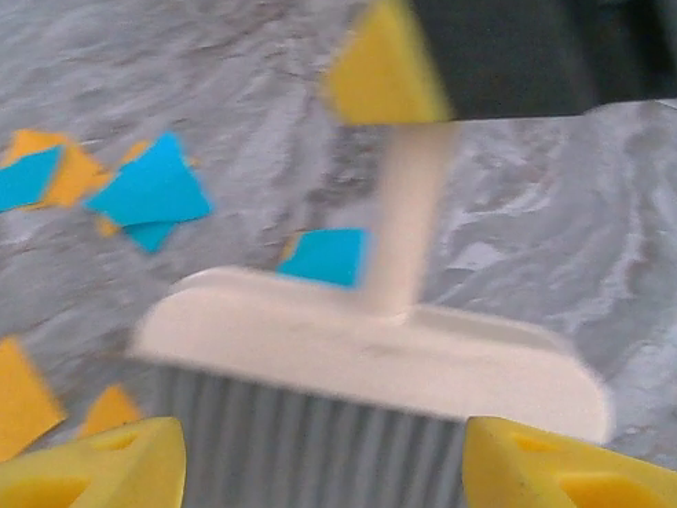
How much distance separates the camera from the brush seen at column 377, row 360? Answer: 17.4 centimetres
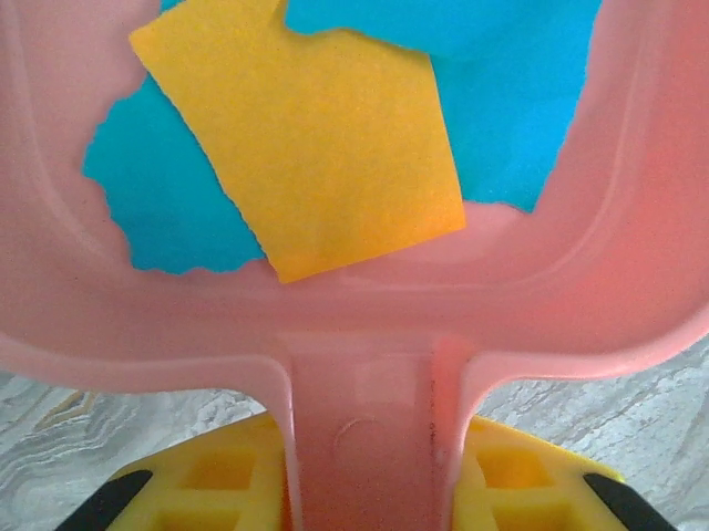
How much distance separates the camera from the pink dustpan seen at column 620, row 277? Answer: 8.3 centimetres
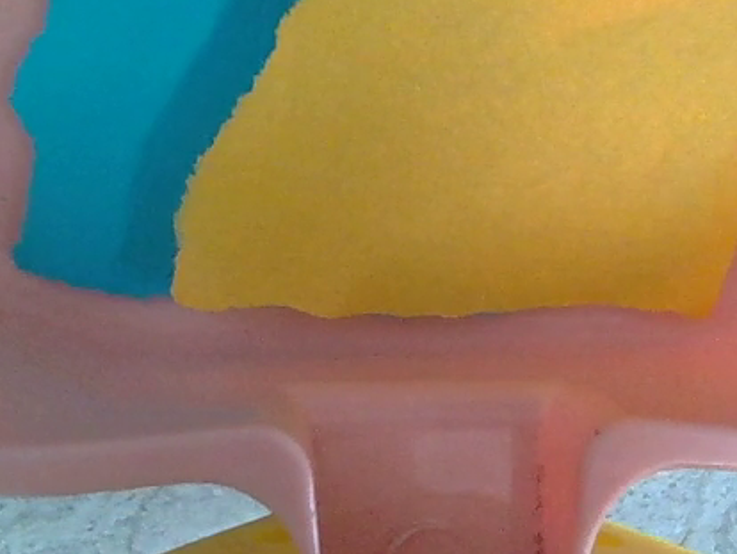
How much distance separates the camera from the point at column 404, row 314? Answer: 8.8 centimetres
